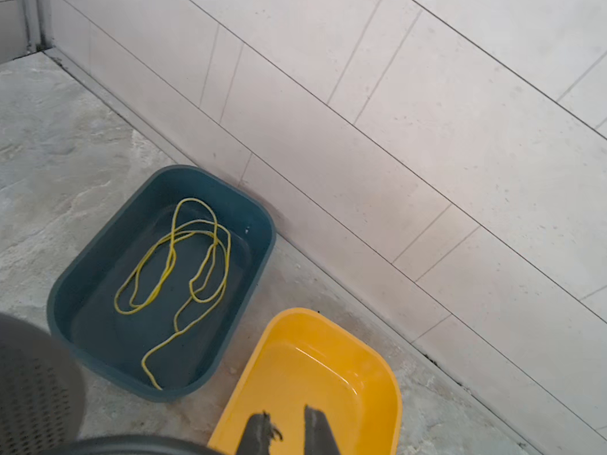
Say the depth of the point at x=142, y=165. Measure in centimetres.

53.0 centimetres

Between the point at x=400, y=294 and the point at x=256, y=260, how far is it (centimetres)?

20.9 centimetres

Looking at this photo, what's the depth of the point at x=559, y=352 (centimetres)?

47.1 centimetres

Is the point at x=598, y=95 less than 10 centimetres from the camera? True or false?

False

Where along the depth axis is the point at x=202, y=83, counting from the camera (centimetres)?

51.3 centimetres

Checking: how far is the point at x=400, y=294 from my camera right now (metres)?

0.543 metres

